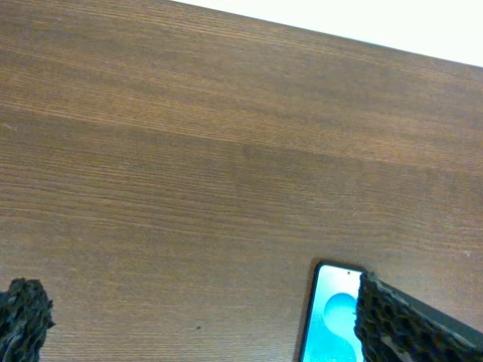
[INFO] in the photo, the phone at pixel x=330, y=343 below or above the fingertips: below
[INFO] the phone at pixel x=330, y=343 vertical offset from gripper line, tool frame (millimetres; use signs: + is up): -244
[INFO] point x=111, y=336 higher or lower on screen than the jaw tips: lower
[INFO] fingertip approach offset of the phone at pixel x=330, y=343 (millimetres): 171
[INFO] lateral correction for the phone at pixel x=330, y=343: right
